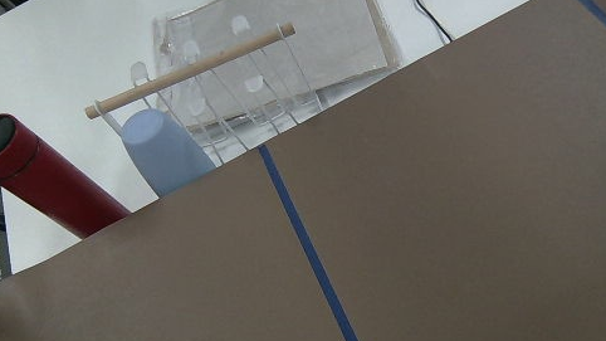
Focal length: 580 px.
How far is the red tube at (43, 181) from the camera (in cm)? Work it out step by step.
Physical size ≈ 6.1 cm
Edge pixels: (26, 202), (62, 158)
Size in the image = √((62 − 26)² + (202 − 158)²) = 57 px
Distance from the camera = focal length × physical size ÷ size in the image = 580 × 6.1 ÷ 57 = 62.1 cm
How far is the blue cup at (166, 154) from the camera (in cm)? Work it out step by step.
Physical size ≈ 9.4 cm
Edge pixels: (134, 114), (188, 182)
Size in the image = √((188 − 134)² + (182 − 114)²) = 87 px
Distance from the camera = focal length × physical size ÷ size in the image = 580 × 9.4 ÷ 87 = 62.7 cm
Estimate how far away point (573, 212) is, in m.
0.544
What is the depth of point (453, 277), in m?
0.541
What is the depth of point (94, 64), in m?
0.968
